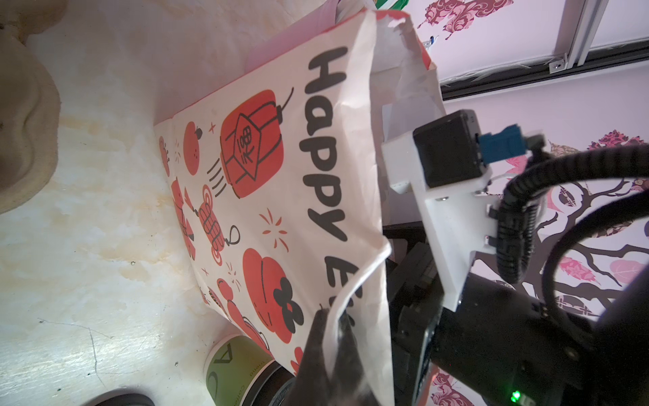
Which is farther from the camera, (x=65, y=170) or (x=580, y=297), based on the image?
(x=580, y=297)

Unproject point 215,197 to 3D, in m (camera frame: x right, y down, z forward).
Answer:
(-0.075, 0.002, 0.149)

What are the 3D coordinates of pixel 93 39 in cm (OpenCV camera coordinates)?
(-21.2, -12.9, 20.4)

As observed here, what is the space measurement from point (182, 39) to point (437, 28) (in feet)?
1.95

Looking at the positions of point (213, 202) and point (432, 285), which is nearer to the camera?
point (432, 285)

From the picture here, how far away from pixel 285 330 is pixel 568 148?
0.81m

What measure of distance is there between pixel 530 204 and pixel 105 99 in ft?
1.09

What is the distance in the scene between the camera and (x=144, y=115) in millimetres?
233

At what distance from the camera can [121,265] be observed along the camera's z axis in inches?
8.77

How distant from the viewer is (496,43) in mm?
597

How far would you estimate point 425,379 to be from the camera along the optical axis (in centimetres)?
12.7

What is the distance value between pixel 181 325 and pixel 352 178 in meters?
0.30

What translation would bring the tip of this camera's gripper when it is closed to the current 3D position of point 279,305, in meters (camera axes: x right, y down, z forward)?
(-0.025, 0.004, 0.025)

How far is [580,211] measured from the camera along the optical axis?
55.3 centimetres

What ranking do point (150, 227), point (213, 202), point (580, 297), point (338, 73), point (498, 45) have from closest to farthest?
point (338, 73), point (213, 202), point (150, 227), point (580, 297), point (498, 45)

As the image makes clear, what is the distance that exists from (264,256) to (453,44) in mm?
750

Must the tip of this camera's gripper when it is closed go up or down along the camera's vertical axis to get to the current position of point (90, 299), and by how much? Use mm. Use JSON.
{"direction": "down", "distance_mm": 40}

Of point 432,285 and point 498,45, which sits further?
point 498,45

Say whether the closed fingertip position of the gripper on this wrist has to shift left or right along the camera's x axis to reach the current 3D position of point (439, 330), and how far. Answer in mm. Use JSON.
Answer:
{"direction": "right", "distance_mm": 60}

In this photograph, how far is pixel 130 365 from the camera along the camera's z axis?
230 millimetres

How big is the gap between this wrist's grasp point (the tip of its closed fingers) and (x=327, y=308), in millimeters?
9

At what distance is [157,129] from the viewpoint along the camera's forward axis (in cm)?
23.1

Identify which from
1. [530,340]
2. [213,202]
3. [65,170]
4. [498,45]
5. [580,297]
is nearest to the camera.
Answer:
[530,340]

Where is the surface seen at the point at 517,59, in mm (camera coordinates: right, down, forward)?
(531, -352, 635)

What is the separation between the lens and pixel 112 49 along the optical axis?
0.699ft

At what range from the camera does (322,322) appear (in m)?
0.08

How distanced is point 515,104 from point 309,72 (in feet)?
2.71
